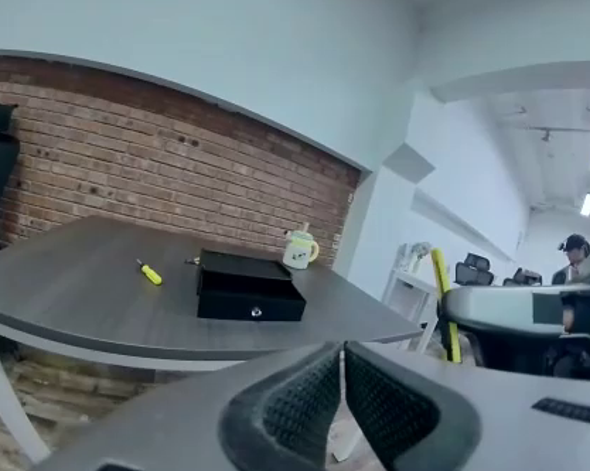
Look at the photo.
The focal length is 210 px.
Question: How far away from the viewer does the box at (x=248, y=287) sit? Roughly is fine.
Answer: 55 centimeters

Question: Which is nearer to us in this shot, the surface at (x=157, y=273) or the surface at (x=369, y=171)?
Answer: the surface at (x=157, y=273)

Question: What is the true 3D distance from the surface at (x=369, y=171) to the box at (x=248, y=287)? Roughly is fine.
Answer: 116 centimeters

